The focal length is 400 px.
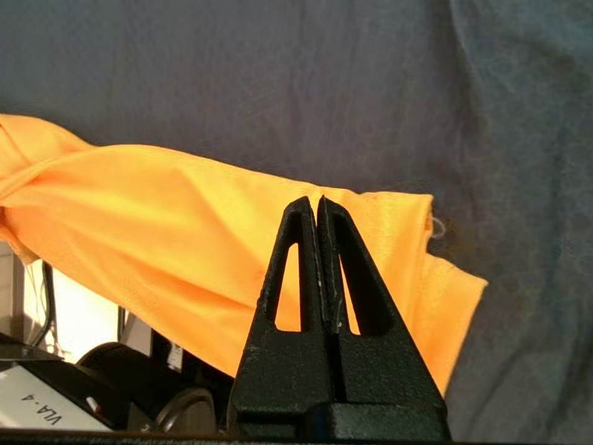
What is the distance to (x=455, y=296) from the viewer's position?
152mm

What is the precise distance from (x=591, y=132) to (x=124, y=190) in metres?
0.23

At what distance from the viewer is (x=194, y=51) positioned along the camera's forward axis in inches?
8.93

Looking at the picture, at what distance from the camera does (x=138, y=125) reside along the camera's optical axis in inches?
10.20

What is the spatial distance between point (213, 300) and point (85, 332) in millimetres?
1453

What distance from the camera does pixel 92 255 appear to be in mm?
271

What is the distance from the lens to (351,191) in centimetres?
18.8

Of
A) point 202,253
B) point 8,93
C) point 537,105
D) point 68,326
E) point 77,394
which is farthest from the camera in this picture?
point 68,326

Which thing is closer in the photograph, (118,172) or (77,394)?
(118,172)

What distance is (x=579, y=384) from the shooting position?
159 mm

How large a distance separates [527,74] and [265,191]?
0.12 metres

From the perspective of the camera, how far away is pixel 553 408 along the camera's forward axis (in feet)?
0.55

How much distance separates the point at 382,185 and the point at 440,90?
4.6cm

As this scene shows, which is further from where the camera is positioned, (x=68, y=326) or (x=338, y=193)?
(x=68, y=326)

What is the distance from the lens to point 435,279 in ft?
0.52

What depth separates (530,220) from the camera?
0.16 meters

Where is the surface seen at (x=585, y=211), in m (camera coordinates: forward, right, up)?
(0.153, 0.108, 0.004)

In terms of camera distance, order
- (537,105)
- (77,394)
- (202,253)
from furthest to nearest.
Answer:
(77,394) > (202,253) > (537,105)

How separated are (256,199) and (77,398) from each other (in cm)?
39.9

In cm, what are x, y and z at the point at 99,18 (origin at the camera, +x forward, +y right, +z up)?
(25.4, -12.9, 13.3)

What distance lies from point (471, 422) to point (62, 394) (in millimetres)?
452

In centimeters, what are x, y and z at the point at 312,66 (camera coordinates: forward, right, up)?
(19.4, 0.8, 7.6)

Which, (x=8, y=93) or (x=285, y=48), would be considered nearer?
(x=285, y=48)
